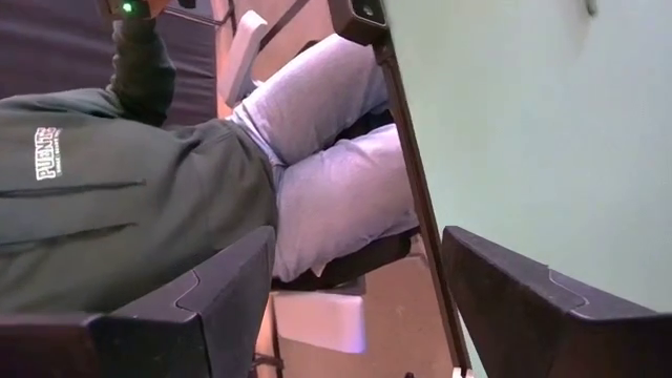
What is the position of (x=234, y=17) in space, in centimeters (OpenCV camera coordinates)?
(-72.1, -122.3, 245.3)

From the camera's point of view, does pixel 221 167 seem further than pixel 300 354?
No

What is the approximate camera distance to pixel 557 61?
8.61 inches

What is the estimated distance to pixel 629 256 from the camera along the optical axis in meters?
0.193

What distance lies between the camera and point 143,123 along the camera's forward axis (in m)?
0.658

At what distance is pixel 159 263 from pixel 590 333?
1.848ft

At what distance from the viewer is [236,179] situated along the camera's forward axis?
0.639 m

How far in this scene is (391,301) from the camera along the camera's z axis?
1.256 metres

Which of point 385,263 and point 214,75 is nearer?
point 385,263

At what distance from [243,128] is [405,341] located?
0.940 m

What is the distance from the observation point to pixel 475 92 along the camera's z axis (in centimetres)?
25.8

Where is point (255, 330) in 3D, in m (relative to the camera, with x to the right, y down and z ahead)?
(-0.020, 0.037, 0.086)

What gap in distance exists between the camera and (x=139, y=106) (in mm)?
635

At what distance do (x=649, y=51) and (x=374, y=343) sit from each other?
1.320 metres

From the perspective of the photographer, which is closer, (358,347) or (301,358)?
(358,347)

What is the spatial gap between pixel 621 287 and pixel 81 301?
57.5 centimetres

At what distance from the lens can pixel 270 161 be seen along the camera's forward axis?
725 millimetres
